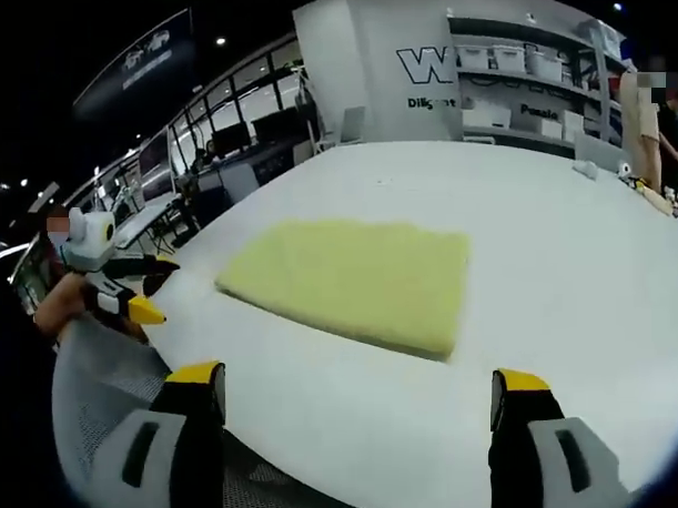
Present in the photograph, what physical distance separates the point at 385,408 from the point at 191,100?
6.034 metres

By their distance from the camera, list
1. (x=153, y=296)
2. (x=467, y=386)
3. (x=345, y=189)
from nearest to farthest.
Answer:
(x=467, y=386) < (x=153, y=296) < (x=345, y=189)

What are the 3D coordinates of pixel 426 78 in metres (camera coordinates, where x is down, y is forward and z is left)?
(-1.925, 1.875, -0.908)

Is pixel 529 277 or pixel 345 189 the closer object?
pixel 529 277

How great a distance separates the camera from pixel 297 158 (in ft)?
8.075

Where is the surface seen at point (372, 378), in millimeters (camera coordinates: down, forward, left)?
(114, 191, -29)

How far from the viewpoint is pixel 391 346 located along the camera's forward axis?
8.48 inches

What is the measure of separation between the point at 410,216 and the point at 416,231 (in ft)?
0.181

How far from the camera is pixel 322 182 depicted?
700 millimetres

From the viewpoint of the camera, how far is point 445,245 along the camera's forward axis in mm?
316

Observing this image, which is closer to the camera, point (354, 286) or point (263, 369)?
point (263, 369)

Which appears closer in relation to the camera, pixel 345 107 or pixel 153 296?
pixel 153 296

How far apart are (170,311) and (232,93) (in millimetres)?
4652

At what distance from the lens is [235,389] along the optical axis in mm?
206

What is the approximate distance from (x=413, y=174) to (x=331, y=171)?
30.4 cm

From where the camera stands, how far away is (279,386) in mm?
203

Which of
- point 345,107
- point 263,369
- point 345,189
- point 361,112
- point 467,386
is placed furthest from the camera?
point 345,107

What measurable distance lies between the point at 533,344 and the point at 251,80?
4.618m

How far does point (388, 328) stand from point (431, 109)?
2.665 m

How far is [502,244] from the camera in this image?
0.291m

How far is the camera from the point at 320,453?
5.59 inches

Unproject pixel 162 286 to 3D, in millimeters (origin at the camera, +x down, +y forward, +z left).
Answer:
(71, 431, 415)

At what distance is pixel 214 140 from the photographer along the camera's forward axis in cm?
227.8
